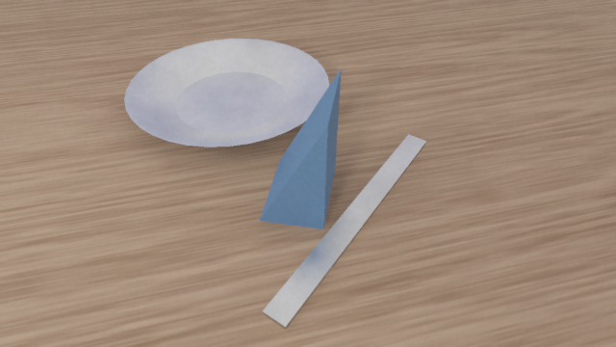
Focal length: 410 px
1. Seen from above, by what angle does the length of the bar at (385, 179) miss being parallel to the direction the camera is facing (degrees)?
35
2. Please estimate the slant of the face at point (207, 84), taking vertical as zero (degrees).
90
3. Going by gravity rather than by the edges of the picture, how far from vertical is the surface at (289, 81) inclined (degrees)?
64
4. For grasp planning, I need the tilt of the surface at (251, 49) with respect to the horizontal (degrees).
26
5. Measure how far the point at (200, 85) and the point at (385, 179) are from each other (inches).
7.6
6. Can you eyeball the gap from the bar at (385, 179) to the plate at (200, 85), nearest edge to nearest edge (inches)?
2.5
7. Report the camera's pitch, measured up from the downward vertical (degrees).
47
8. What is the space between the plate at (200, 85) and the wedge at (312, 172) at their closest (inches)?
0.4
